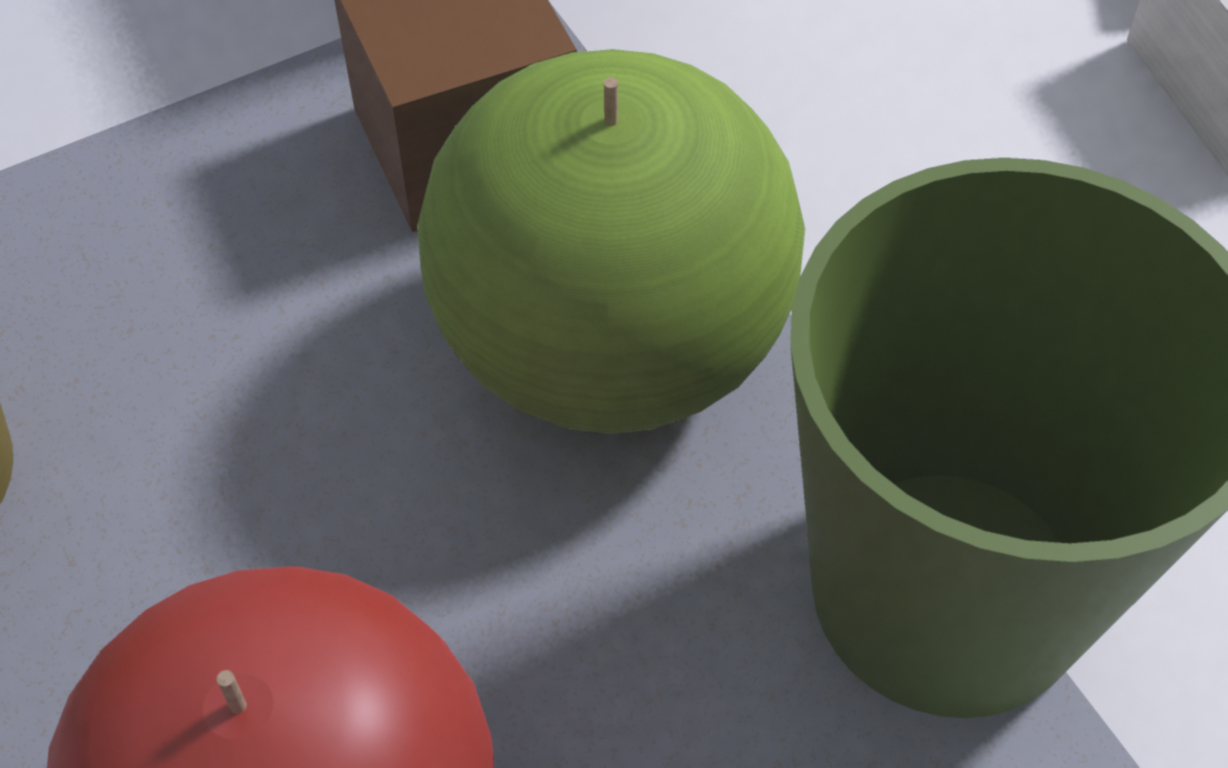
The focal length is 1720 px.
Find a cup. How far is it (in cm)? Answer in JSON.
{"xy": [1004, 420], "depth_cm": 34.1}
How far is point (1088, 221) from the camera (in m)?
0.299
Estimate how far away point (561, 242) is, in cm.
31.3
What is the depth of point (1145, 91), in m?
0.422
